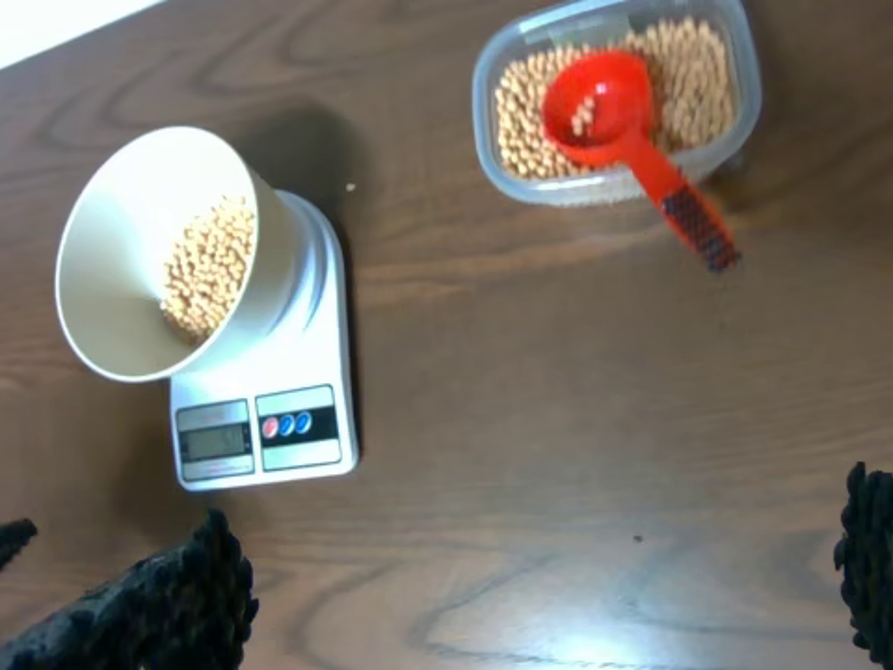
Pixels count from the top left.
Horizontally, the bowl at pixel (x=166, y=177) is offset from the gripper to the left.
The sideways and vertical offset from the gripper's axis to the scoop at pixel (x=605, y=77) is 5cm to the right and 6cm up.
Depth-wise, along the approach, the scoop at pixel (x=605, y=77) lies in front of the fingers by 32cm.
The white digital scale at pixel (x=261, y=410) lies to the gripper's left.
